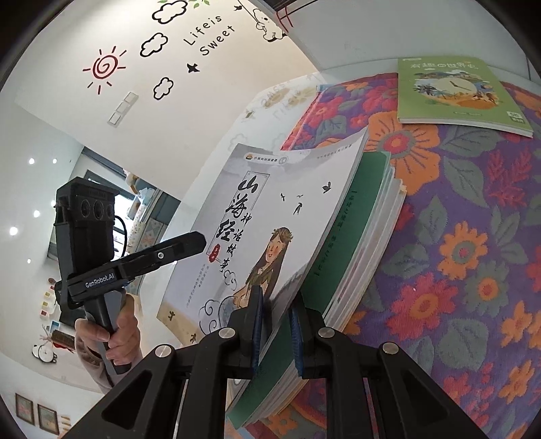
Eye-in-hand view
depth from camera for point (147,221)
Report lengths in cm.
Answer:
135.7 cm
If you measured straight from point (354,192) to point (344,346) with a ruler, what would you get in cm?
Answer:
9.1 cm
Looking at this photo, what's the depth of point (152,230) in cm?
Answer:
140.0 cm
